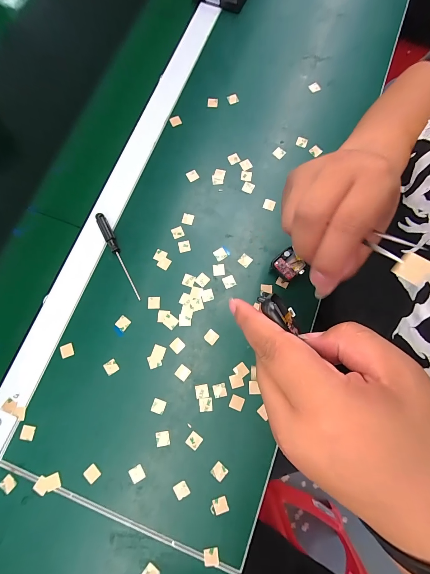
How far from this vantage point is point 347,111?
422mm

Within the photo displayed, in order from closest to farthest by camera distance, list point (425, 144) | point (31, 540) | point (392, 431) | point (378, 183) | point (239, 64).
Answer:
point (392, 431), point (378, 183), point (425, 144), point (31, 540), point (239, 64)

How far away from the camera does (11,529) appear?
29.5 cm

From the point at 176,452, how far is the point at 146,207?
1.043ft

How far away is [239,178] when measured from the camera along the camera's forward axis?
1.268 feet

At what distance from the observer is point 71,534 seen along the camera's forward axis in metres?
0.29

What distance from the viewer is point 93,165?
767 millimetres

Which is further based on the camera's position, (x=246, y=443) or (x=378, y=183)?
(x=246, y=443)

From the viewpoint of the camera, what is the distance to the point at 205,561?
0.928 feet

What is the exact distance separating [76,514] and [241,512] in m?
0.18

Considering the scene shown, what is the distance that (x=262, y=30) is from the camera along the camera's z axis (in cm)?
45.3

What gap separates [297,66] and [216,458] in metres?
0.60

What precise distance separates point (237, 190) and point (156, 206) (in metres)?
0.12

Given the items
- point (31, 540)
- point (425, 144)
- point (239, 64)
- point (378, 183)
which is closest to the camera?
point (378, 183)

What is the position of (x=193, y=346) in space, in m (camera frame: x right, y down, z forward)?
(-0.028, 0.076, 0.335)

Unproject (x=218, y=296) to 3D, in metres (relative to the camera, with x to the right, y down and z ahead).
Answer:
(0.005, 0.013, 0.348)

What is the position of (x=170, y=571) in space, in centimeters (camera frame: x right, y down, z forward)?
(-4.8, 30.6, 28.4)

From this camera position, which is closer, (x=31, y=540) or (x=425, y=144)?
(x=425, y=144)

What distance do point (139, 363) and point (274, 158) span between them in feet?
1.14

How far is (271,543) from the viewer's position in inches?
19.54

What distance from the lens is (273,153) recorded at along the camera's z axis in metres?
0.39

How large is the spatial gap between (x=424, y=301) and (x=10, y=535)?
1.600 ft

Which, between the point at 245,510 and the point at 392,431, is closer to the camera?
the point at 392,431
